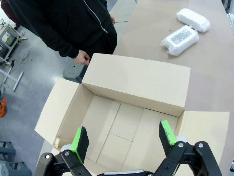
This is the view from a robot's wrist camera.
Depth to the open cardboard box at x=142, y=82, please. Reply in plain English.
Its depth is about 38.0 centimeters.

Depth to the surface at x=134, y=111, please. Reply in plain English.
Its depth is about 46.3 centimeters.

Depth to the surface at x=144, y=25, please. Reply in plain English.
Its depth is about 62.5 centimeters.

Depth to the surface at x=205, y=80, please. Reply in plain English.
Its depth is about 42.4 centimeters.

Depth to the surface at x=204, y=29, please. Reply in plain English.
Its depth is about 47.0 centimeters.

